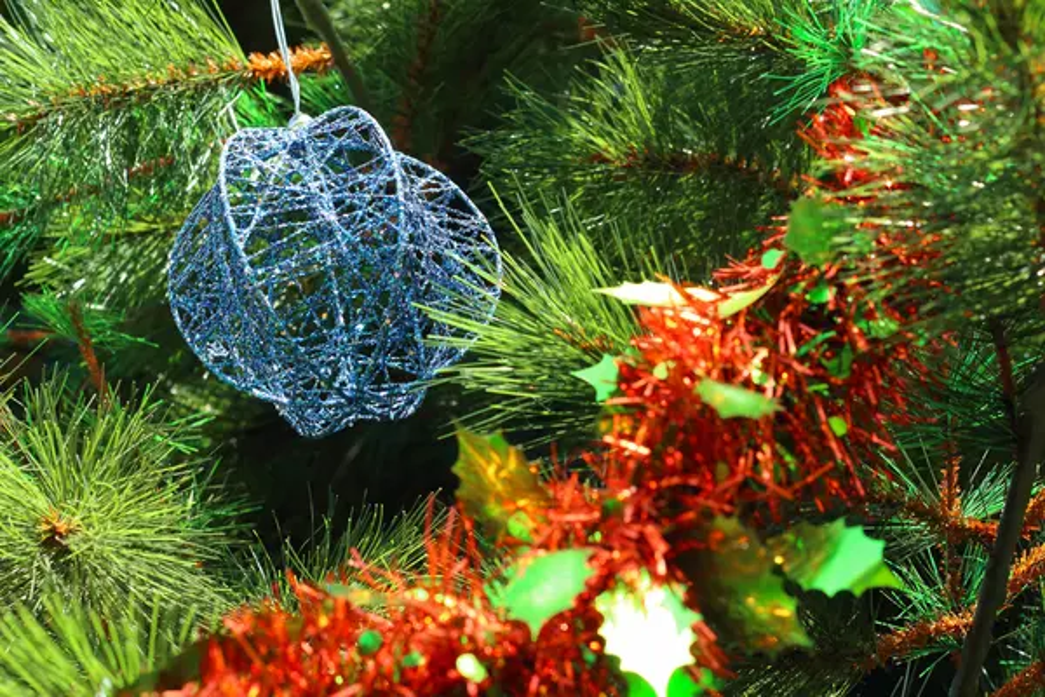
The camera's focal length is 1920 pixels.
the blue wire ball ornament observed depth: 18.4in
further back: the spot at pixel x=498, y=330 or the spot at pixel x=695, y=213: the spot at pixel x=695, y=213
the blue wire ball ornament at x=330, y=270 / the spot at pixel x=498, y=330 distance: 3.6in
